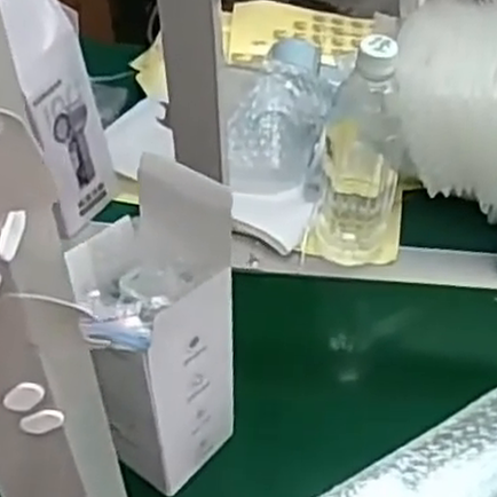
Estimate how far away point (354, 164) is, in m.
0.682
